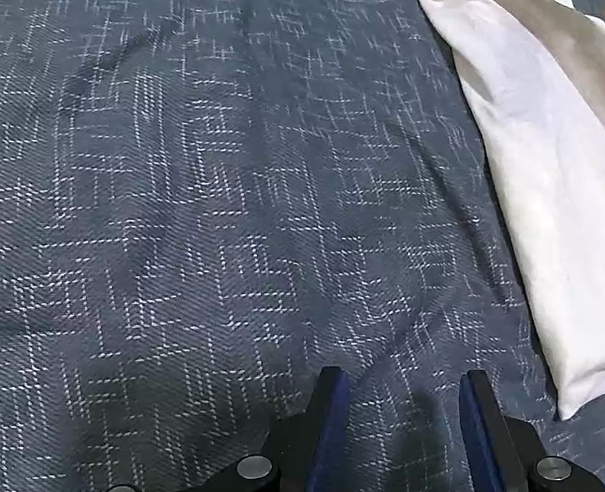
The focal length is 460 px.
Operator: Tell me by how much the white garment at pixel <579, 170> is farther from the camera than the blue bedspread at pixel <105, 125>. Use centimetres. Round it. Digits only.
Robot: 7
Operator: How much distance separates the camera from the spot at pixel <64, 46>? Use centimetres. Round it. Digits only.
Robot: 15
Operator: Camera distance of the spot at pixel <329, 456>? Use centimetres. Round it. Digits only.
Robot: 9
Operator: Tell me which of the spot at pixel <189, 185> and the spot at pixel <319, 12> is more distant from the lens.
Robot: spot at pixel <319, 12>
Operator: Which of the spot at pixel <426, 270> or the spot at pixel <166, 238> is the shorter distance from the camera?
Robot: spot at pixel <166, 238>
